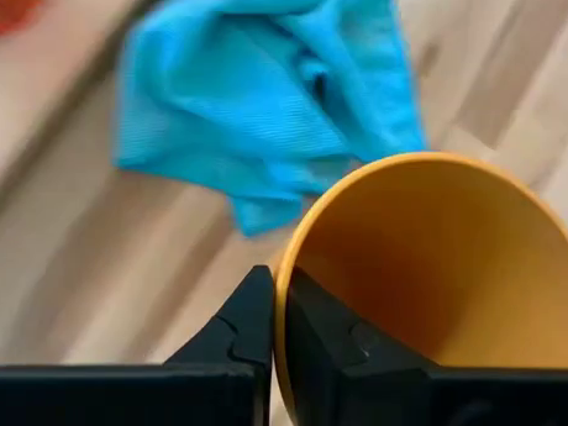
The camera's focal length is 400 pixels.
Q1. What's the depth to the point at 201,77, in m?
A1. It's roughly 0.24m from the lens.

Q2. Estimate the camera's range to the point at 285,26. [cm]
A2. 26cm or so.

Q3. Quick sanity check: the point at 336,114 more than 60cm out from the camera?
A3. Nope

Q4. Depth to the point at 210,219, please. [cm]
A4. That's 27cm.

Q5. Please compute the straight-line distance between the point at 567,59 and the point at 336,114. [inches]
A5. Approximately 9in.

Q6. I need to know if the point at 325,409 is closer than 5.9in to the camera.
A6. Yep

